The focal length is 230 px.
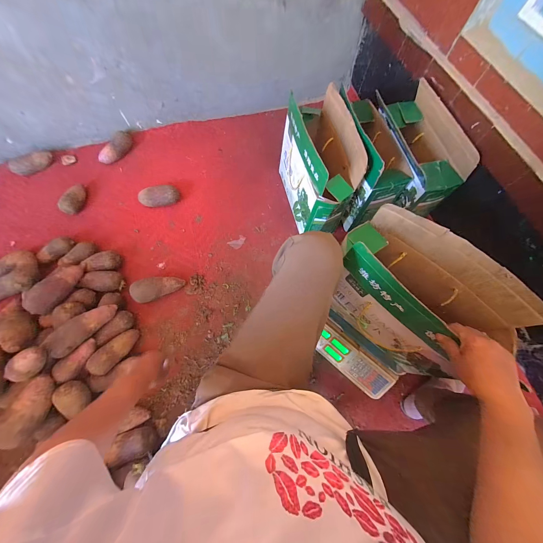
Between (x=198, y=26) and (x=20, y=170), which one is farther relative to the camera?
(x=20, y=170)

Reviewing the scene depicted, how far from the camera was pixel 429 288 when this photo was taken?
1.826 feet

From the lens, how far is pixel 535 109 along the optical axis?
537 mm

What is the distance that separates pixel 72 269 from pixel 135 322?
0.259m

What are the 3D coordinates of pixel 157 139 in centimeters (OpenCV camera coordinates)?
(-49.2, -57.2, 101.8)

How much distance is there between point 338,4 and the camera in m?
0.825

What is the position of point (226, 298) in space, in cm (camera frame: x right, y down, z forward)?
(-16.0, 9.7, 83.3)

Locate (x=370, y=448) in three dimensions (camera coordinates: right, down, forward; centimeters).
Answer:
(16.6, 29.8, 39.6)

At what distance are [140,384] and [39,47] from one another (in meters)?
1.041

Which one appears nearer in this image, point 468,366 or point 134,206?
point 468,366

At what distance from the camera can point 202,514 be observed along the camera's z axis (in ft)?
0.538

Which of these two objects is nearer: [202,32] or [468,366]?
[468,366]

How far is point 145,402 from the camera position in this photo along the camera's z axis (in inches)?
27.26

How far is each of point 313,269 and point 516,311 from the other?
379 millimetres

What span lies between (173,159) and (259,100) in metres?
0.464

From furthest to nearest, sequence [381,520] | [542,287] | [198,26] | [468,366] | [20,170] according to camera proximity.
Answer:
[20,170] > [198,26] > [542,287] > [468,366] > [381,520]

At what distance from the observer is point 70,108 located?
87.8 centimetres

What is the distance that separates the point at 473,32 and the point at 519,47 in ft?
0.393

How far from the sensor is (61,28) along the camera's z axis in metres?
0.696

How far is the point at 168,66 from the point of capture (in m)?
0.858

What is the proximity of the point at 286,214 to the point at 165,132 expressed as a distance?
65.6 centimetres

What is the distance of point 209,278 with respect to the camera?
2.811ft

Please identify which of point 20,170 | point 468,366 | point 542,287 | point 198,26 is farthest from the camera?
point 20,170
